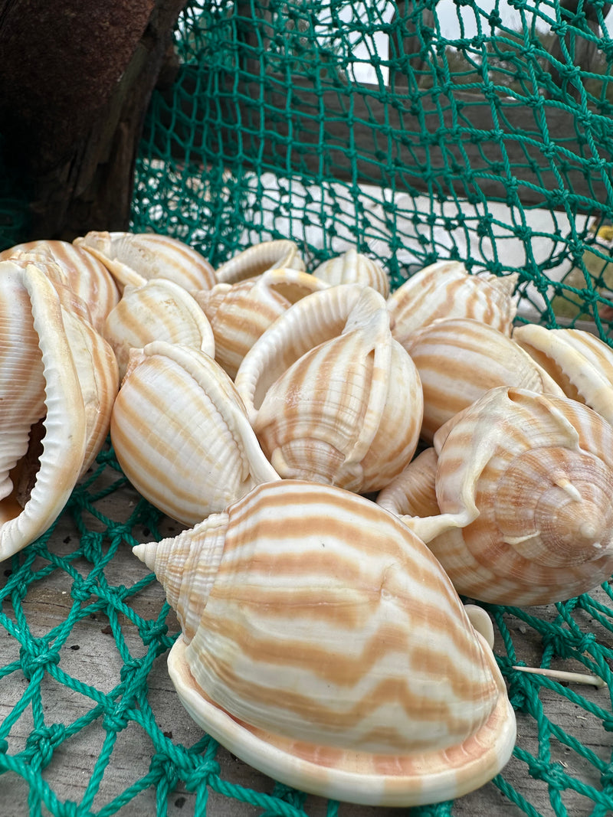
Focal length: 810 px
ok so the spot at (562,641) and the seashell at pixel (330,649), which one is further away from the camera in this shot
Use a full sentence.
Of the spot at (562,641) and the seashell at pixel (330,649), the more distant from the viewpoint is the spot at (562,641).
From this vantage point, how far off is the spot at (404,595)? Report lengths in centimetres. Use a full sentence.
Judging by eye, the spot at (404,595) is 11.4 centimetres from the camera.
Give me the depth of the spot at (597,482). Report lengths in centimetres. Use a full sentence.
The z-distance from the camera to the spot at (597,482) is 13.5 centimetres.
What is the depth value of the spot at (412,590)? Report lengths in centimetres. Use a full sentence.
The distance between the lens and the spot at (412,590) is 11.5 centimetres.
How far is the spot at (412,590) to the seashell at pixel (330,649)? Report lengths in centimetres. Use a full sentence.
The straight-line distance between the spot at (412,590) and the seashell at pixel (330,649) is 1.5 centimetres.
